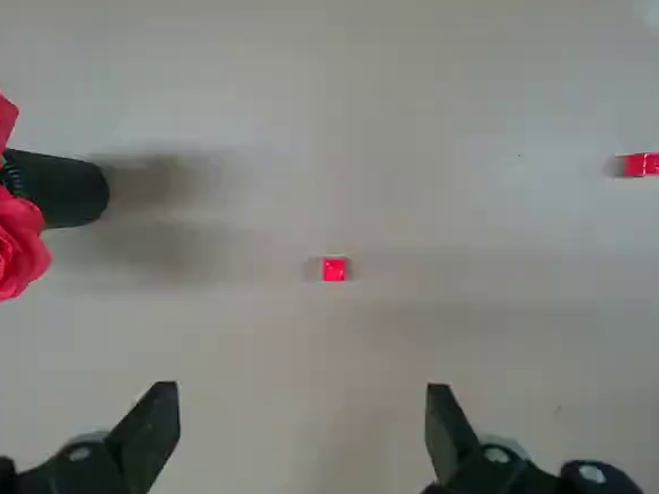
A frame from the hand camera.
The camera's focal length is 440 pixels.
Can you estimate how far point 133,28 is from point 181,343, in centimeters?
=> 46.2cm
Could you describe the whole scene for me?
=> A mostly bare, pale surface is seen from above, with a small red block near the middle and another red piece at the right edge. On the left, a dark cylindrical object sits next to something red with folds like petals, and soft shadows fall nearby. Two black gripper fingers reach in from the bottom.
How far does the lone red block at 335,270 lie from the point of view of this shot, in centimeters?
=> 63.1cm
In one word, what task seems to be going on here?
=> Grasping
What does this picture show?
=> It shows two black gripper fingers over a pale surface, with small red blocks and a dark cylindrical object beside something red and petal-like.
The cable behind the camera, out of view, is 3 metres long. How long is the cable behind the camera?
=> 3 metres
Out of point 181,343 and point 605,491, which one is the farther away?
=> point 181,343
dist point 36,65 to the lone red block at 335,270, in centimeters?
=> 51.9cm
